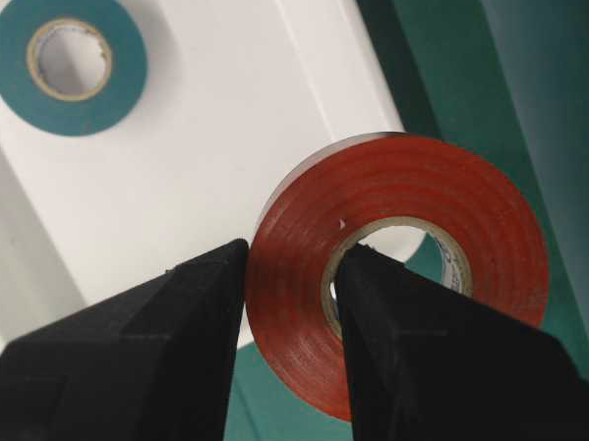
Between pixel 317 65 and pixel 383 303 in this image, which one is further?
pixel 317 65

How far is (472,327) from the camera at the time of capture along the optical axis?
0.09 meters

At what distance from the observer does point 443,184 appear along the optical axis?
0.14m

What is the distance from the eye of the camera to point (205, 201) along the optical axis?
0.34m

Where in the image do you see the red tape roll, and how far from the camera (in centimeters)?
(438, 182), 14.0 centimeters

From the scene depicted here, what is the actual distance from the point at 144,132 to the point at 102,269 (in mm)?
75

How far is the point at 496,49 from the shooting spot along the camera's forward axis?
0.37m

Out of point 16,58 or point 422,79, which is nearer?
point 16,58

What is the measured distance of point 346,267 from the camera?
5.15 inches

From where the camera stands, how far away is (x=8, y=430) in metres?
0.08

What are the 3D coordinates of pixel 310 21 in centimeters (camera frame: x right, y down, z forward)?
(0.8, -10.2, 32.7)

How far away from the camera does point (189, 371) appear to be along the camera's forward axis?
101 mm

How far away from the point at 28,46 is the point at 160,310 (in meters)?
0.23

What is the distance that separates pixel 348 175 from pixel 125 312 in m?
0.06

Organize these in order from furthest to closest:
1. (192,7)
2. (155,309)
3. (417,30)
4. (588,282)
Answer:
(588,282) > (417,30) > (192,7) > (155,309)

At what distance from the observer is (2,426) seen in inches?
3.08

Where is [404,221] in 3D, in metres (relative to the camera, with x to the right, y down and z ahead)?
(0.025, 0.000, 0.142)

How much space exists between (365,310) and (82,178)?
25.0cm
